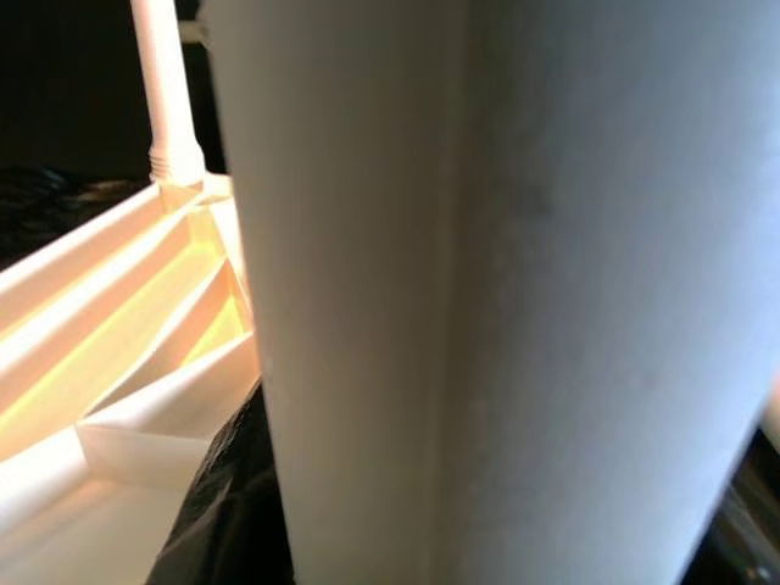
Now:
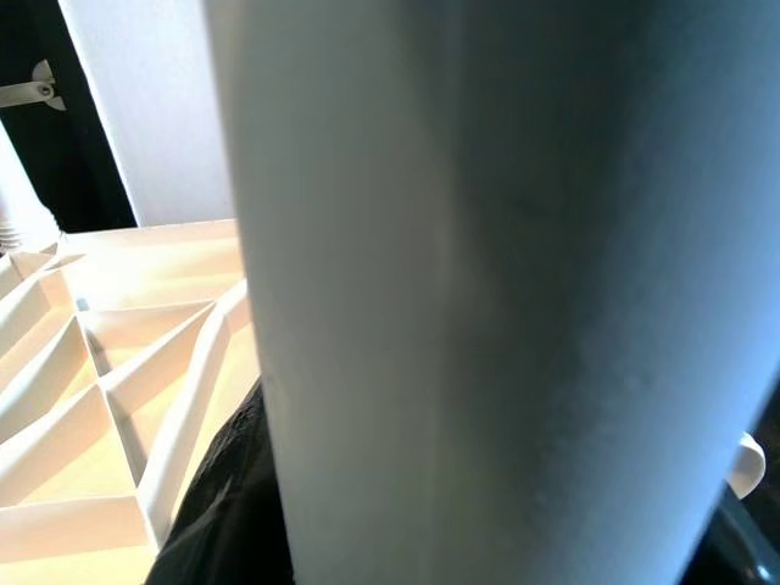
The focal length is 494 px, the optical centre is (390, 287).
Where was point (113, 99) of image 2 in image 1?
hidden
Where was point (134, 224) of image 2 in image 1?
hidden
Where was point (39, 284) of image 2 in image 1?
[187, 219]
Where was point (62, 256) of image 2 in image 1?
[209, 195]
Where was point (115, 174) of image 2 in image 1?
hidden
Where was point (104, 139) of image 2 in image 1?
hidden
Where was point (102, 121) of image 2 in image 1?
hidden
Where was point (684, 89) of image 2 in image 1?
out of view
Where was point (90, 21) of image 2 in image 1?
out of view
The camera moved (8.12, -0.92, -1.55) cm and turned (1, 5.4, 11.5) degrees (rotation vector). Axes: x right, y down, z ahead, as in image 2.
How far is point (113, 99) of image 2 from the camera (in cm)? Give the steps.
In image 1: hidden, so can't triangulate
Estimated depth ≈ 52.8 cm
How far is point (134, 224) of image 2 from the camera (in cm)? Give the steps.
In image 1: hidden, so can't triangulate
Estimated depth ≈ 57.4 cm
